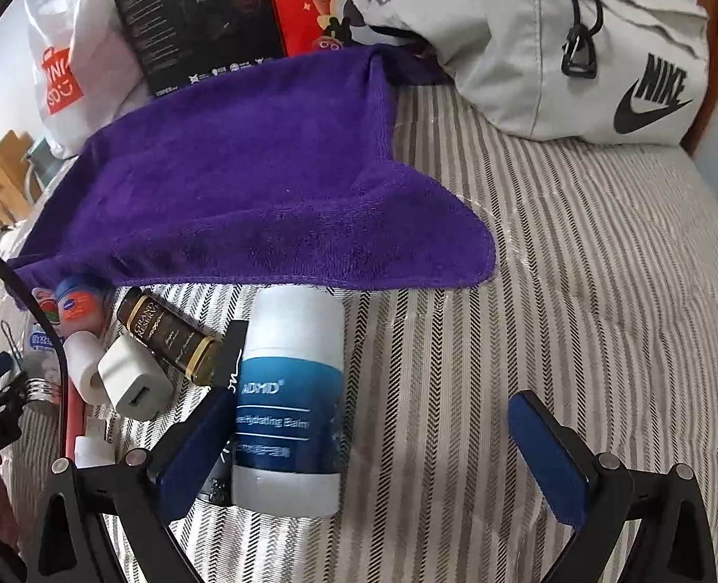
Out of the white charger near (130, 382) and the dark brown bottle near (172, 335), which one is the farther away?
the dark brown bottle
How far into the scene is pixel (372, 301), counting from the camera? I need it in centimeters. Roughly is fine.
about 14 centimeters
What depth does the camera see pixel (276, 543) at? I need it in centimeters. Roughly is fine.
about 9 centimeters
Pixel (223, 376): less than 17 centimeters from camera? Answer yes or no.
yes
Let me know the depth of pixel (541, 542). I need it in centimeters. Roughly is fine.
about 8 centimeters
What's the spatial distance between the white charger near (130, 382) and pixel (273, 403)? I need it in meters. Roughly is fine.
about 0.07 meters
